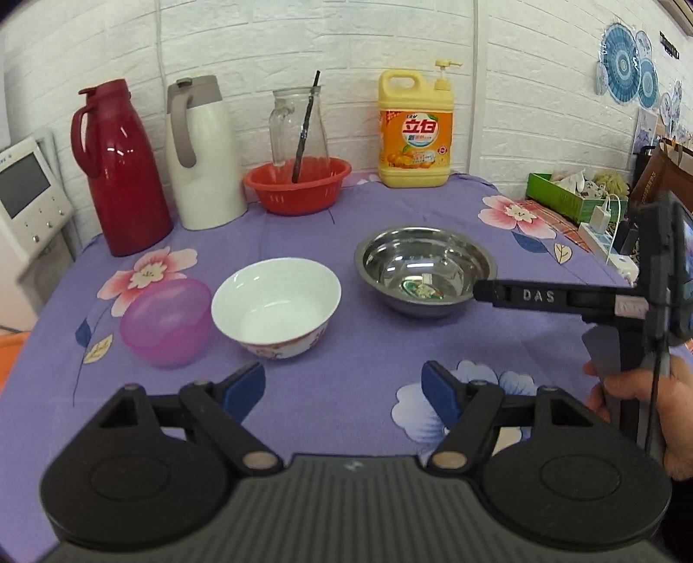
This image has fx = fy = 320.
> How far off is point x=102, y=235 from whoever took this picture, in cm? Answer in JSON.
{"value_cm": 51.0}
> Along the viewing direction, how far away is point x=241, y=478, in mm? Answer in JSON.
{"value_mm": 56}
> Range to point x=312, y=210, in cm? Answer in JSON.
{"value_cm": 51.4}
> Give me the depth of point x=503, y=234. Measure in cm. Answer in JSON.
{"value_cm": 44.7}
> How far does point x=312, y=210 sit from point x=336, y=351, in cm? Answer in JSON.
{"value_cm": 29.9}
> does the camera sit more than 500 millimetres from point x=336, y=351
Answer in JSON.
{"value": false}
